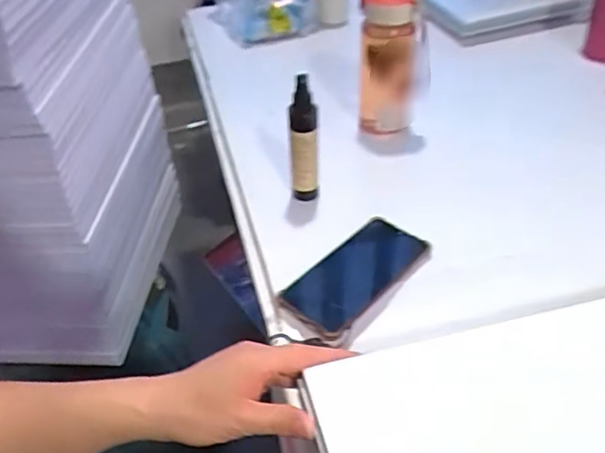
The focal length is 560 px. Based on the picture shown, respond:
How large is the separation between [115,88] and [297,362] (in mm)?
449

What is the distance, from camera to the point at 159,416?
381mm

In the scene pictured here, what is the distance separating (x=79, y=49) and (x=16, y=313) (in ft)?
1.074

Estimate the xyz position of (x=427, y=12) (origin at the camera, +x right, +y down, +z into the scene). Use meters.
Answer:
(0.204, -0.350, 0.907)

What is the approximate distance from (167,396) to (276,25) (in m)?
0.914

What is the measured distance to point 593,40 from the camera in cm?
98.3

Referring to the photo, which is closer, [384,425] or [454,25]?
[384,425]

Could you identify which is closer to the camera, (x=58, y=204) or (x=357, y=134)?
(x=58, y=204)

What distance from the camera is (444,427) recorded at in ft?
1.422

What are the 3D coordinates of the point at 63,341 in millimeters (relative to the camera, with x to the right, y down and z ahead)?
(-312, 150, 726)

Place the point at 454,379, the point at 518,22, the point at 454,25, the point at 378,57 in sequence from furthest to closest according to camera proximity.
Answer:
1. the point at 518,22
2. the point at 454,25
3. the point at 378,57
4. the point at 454,379

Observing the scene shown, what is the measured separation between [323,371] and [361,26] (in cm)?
55.5

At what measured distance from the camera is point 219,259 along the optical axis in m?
1.587

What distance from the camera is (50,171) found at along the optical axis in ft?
1.802

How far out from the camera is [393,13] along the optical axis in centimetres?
66.6

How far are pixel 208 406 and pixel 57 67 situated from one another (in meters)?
0.415

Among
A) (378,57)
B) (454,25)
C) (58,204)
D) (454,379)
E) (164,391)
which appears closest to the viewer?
(164,391)

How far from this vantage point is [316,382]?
1.354 feet

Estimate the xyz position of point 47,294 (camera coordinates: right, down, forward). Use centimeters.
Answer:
(-30.5, 8.1, 66.6)

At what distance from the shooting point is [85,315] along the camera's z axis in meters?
0.693

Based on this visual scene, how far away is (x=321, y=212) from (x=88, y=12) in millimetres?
563

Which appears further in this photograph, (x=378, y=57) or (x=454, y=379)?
(x=378, y=57)

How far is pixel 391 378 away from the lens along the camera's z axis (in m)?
0.418
